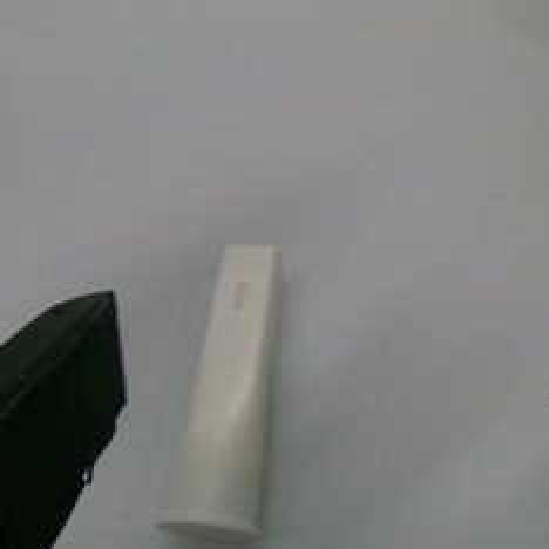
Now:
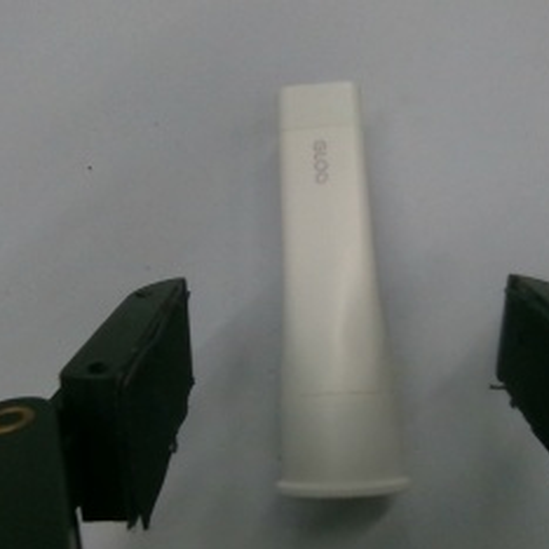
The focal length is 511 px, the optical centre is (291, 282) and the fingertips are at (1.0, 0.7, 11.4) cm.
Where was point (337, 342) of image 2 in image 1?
[228, 419]
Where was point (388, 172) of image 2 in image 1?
[299, 313]
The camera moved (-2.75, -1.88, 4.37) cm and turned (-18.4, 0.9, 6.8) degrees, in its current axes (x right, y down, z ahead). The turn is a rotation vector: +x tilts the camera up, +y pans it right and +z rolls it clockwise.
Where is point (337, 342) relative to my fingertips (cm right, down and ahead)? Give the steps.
In image 1: (228, 419)
Lens distortion: small
Without the rotation = (228, 419) rotated by (18.4, -0.9, -6.8) degrees = (229, 259)
Disparity in x = 229 - 337 = -108 px
Pixels from centre = 229 - 291 = -62 px
Depth = (focal length * move right - pixels from centre * move ahead) / disparity = (511 * (-2.75) - (-62) * 4.37) / (-108) = (-1405.25 - (-270.94)) / (-108) = -1134.31 / (-108) = 10.5 cm
Right of the camera = (x - centre x) * depth / focal length = (337 - 291) * 10.5 / 511 = 0.9 cm
Down from the camera = (y - centre y) * depth / focal length = (342 - 282) * 10.5 / 511 = 1.2 cm
Offset = (right, down, depth) - fingertips = (0.9, 1.2, 10.5) - (1.0, 0.7, 11.4) = (-0.1, 0.5, -0.9) cm
Between the fingers? yes
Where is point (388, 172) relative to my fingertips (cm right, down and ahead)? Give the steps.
In image 1: (299, 313)
Lens distortion: small
Without the rotation = (299, 313) rotated by (18.4, -0.9, -6.8) degrees = (285, 145)
Disparity in x = 285 - 388 = -103 px
Pixels from centre = 285 - 291 = -6 px
Depth = (focal length * move right - pixels from centre * move ahead) / disparity = (511 * (-2.75) - (-6) * 4.37) / (-103) = (-1405.25 - (-26.22)) / (-103) = -1379.03 / (-103) = 13.4 cm
Right of the camera = (x - centre x) * depth / focal length = (388 - 291) * 13.4 / 511 = 2.5 cm
Down from the camera = (y - centre y) * depth / focal length = (172 - 282) * 13.4 / 511 = -2.9 cm
Offset = (right, down, depth) - fingertips = (2.5, -2.9, 13.4) - (1.0, 0.7, 11.4) = (1.5, -3.6, 2.0) cm
Between the fingers? no
